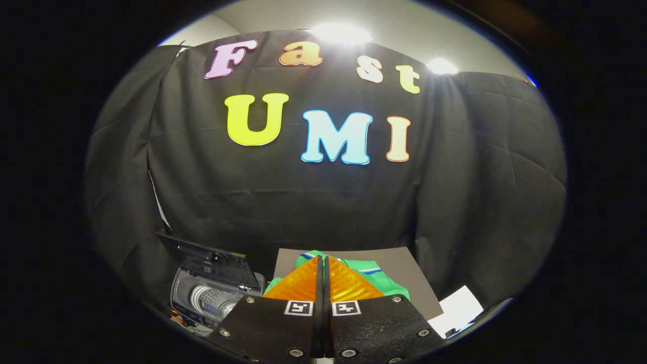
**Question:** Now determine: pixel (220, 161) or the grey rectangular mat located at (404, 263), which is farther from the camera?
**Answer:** Pixel (220, 161) is further.

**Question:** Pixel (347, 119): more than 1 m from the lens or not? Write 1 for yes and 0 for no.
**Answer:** 0

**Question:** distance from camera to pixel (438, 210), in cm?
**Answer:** It's 83.7 cm away.

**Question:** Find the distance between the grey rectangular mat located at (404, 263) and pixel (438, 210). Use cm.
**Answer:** Looks like 66.4 cm.

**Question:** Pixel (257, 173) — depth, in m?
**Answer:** 0.811 m.

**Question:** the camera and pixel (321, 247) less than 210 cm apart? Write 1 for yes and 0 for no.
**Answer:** 1

